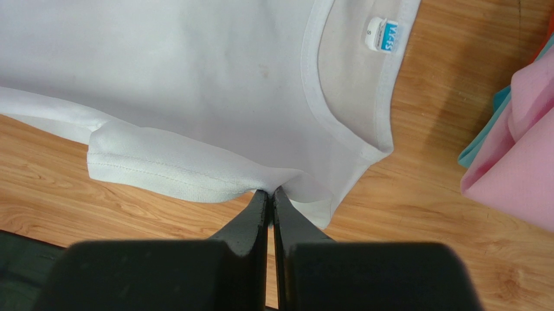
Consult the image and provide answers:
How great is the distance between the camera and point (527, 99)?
16.6 centimetres

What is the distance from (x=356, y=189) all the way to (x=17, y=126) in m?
0.34

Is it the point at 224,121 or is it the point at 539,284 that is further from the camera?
the point at 539,284

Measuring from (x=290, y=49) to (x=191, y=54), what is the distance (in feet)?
0.29

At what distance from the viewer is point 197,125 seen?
0.26 meters

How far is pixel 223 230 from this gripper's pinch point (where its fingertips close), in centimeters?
6.4

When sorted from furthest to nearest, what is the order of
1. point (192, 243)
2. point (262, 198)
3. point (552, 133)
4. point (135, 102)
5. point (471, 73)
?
point (135, 102)
point (471, 73)
point (552, 133)
point (262, 198)
point (192, 243)

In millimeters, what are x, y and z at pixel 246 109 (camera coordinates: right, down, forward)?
(-24, -42, 254)

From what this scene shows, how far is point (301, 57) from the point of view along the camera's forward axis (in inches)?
9.39

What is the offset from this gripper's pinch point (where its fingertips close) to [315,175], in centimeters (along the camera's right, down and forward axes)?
(4.0, 0.2, 11.3)

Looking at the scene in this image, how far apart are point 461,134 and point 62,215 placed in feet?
1.35

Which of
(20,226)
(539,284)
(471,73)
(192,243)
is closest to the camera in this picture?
(192,243)

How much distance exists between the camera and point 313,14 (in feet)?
0.75

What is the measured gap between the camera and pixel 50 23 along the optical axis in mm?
247

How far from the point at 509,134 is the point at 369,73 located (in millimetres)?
108

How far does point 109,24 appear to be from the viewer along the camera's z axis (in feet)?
0.80

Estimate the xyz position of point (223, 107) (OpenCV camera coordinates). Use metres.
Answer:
(-0.046, -0.043, 0.255)

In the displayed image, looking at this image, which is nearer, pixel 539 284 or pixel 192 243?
pixel 192 243

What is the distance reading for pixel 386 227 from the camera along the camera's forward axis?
27.7cm

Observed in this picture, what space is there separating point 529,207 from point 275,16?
0.747 feet

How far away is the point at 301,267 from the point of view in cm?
3.2

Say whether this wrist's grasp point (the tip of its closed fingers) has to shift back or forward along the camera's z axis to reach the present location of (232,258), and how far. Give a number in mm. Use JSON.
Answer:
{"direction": "back", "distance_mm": 108}

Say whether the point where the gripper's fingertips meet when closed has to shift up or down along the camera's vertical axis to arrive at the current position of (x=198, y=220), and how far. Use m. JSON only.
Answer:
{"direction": "down", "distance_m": 0.051}

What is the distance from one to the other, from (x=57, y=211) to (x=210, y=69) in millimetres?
235

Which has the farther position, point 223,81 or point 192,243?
point 223,81

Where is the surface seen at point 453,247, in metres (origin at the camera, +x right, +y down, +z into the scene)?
(0.181, 0.093, 0.278)

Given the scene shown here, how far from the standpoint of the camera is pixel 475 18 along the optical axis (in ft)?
0.72
